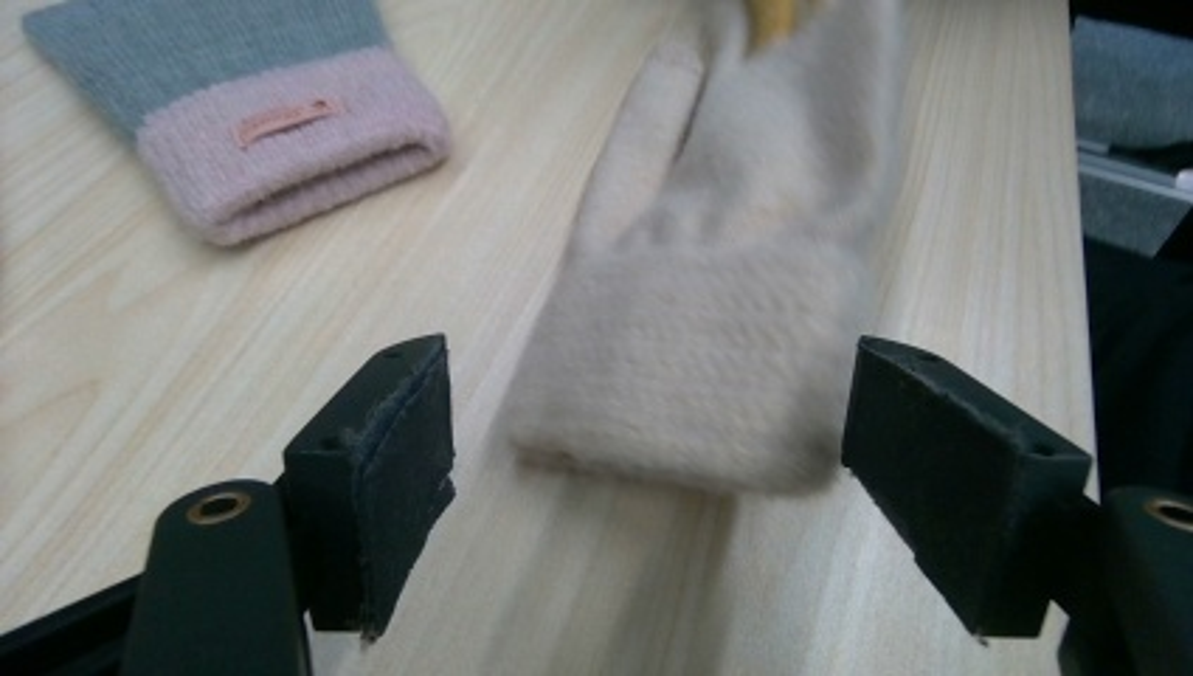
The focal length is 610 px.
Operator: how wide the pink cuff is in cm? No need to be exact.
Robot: 8 cm.
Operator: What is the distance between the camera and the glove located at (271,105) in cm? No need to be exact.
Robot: 18 cm.
